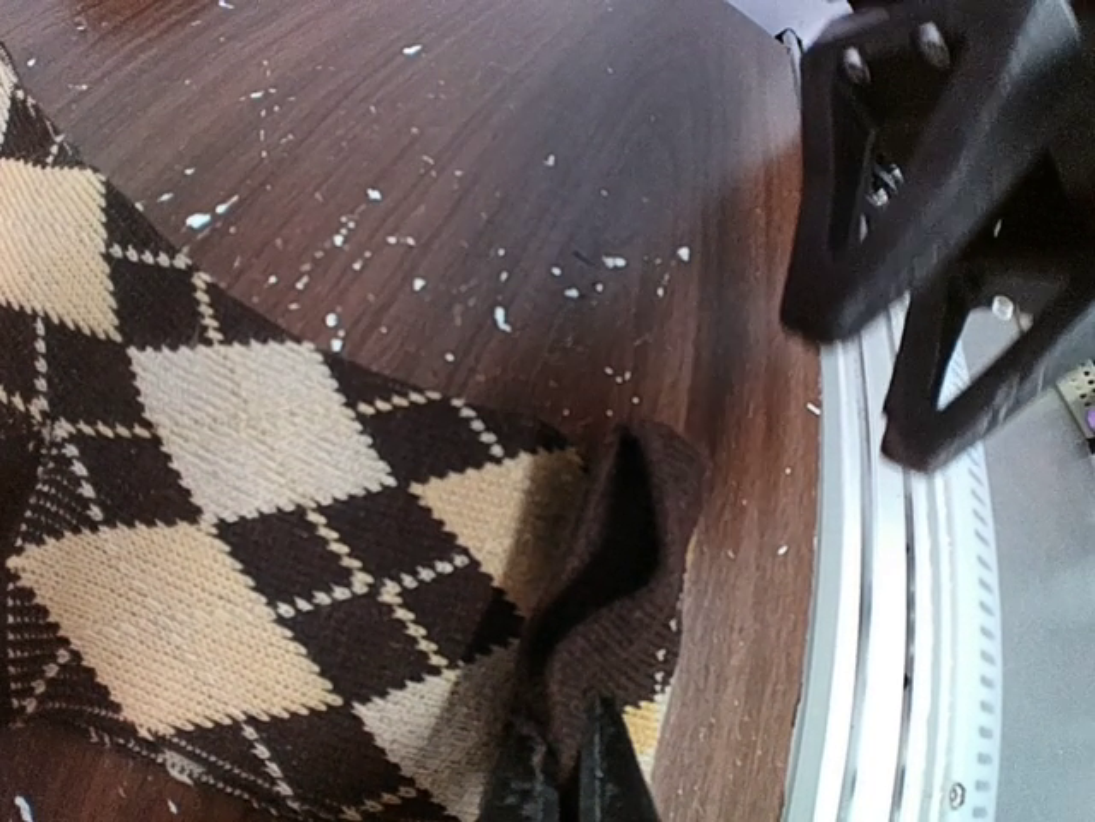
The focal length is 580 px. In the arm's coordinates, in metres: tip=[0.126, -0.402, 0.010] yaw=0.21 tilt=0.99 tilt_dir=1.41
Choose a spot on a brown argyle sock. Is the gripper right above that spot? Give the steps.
Brown argyle sock: pixel (295, 572)
Where the gripper would land: (544, 719)
Gap right in the image ≈ -0.049 m
Gap up in the image ≈ 0.022 m
Image right, in the arm's axes = (cos(yaw), sin(yaw)) = (cos(0.21), sin(0.21)) = (0.978, 0.208)
Image up, in the arm's axes = (-sin(yaw), cos(yaw)) = (-0.208, 0.978)
Move = gap right * image right + gap up * image up = -0.049 * (0.978, 0.208) + 0.022 * (-0.208, 0.978) = (-0.052, 0.011) m
New position = tip + move = (0.126, -0.402) + (-0.052, 0.011) = (0.074, -0.391) m
Distance to move = sqrt((-0.052)^2 + 0.011^2) = 0.053 m
Lined up (within 0.02 m)? 0.053 >= 0.02, so no
